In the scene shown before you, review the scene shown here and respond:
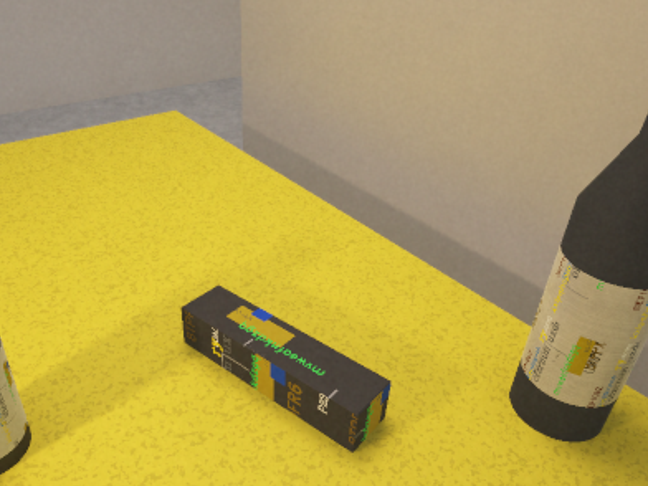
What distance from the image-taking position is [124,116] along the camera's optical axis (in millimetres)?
2686

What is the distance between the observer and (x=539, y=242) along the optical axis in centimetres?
72.8

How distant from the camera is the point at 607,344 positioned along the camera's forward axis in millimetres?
411

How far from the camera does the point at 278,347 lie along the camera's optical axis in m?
0.47

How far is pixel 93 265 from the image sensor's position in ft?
2.05

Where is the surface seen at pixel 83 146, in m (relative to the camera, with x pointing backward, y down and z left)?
(-0.894, -0.150, 0.375)

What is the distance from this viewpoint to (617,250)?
0.38 m

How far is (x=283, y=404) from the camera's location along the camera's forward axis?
1.539 feet

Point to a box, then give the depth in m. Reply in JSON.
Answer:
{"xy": [288, 366], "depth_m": 0.454}

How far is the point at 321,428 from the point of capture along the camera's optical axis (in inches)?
17.72

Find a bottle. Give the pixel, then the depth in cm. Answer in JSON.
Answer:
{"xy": [622, 252], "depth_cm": 37.7}

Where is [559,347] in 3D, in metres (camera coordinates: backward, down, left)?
(-0.431, 0.077, -0.171)
